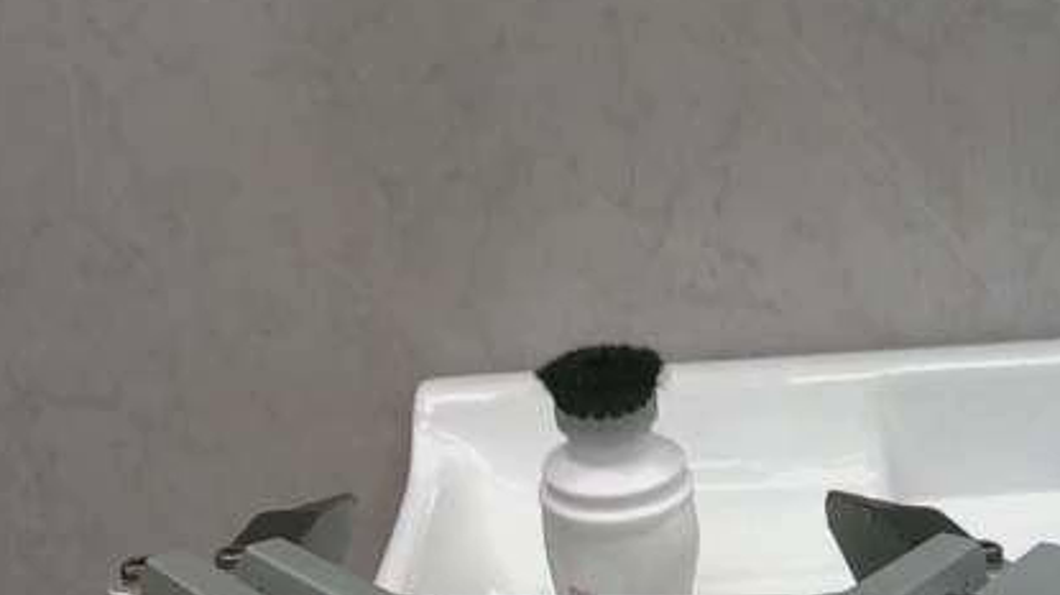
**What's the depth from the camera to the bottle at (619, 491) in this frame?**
24.5 centimetres

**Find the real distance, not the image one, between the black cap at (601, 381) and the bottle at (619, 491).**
2.7 centimetres

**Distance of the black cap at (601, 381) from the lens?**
24.9 centimetres

